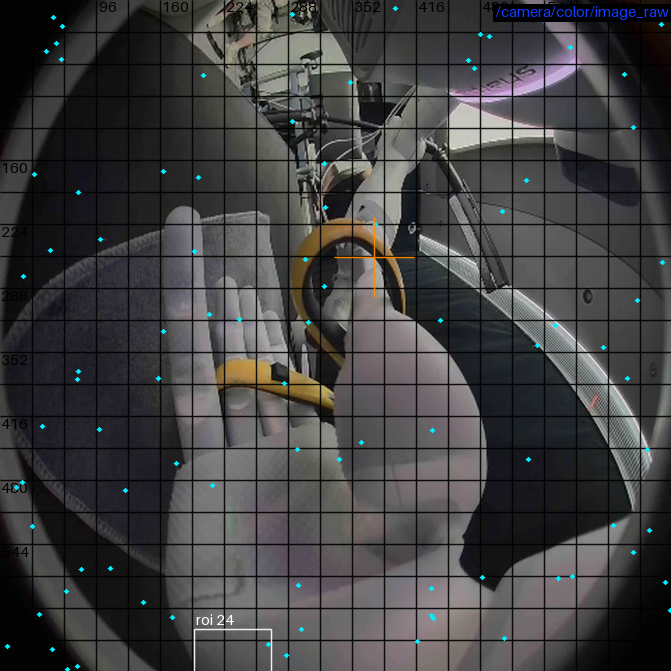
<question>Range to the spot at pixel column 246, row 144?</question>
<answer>0.20 metres</answer>
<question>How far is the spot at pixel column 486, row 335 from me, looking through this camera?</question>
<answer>1.15 metres</answer>
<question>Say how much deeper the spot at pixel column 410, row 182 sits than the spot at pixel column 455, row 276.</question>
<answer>0.36 metres</answer>
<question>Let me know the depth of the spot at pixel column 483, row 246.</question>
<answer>0.56 metres</answer>
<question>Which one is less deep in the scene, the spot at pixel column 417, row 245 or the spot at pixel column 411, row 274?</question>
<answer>the spot at pixel column 411, row 274</answer>
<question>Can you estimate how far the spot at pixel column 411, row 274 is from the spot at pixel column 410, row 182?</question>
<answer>1.22 metres</answer>
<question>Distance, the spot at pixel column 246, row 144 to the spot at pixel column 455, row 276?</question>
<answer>2.24 metres</answer>
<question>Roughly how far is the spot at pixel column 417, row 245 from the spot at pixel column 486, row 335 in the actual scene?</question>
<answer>1.67 metres</answer>
